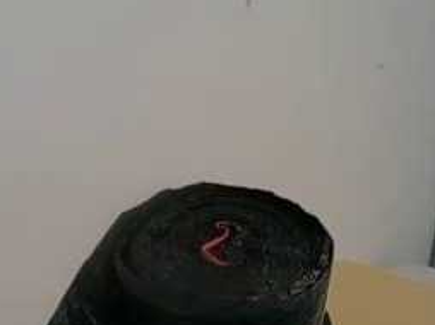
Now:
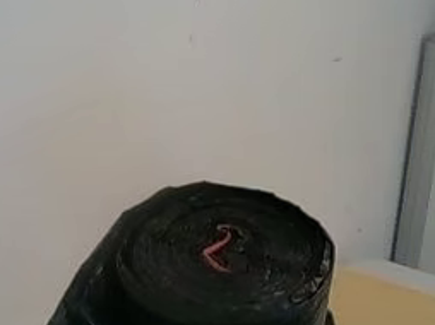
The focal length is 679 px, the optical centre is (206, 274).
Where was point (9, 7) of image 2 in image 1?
[72, 14]
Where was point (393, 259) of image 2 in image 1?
[432, 264]
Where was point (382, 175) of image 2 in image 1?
[423, 181]
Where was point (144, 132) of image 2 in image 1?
[194, 135]
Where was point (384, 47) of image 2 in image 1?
[427, 53]
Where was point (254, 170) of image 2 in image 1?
[297, 173]
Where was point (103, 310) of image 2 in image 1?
on the gripper
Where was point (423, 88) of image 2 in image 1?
out of view
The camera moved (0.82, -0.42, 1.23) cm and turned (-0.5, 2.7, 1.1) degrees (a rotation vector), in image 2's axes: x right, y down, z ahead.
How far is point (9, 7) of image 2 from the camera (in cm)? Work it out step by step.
Match in image 1: (72, 14)
Lens distortion: small
Without the rotation = (72, 14) rotated by (0.5, -2.7, -1.1) degrees = (33, 7)
Disparity in x = 33 − 9 = 24 px
Pixels from centre = 33 − 206 = -173 px
Depth = (focal length × move right − pixels from centre × move ahead) ÷ disparity = (679 × 0.82 − (-173) × 1.23) ÷ 24 = (556.78 − (-212.79)) ÷ 24 = 769.57 ÷ 24 = 32.1 cm
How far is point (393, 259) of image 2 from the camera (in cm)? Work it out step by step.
Match in image 1: (432, 264)
Lens distortion: small
Without the rotation = (432, 264) rotated by (0.5, -2.7, -1.1) degrees = (397, 254)
Disparity in y = 254 − 259 = -5 px, too small to triangulate
Estimated depth ≈ 91.5 cm
